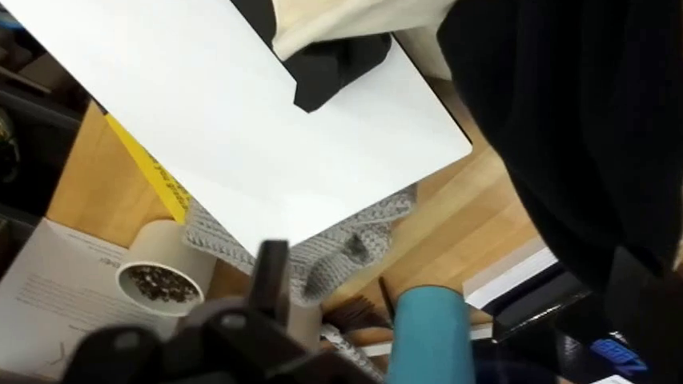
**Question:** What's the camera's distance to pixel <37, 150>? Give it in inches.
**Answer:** 49.4 inches

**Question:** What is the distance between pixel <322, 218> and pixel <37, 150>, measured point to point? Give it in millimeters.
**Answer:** 1050 millimeters

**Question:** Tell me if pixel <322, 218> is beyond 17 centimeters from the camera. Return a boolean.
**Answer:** True

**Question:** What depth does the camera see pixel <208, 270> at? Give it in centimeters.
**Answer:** 52.5 centimeters

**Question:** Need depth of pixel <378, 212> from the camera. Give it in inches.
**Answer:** 16.8 inches

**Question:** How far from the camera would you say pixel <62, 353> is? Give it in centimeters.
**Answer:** 48.4 centimeters

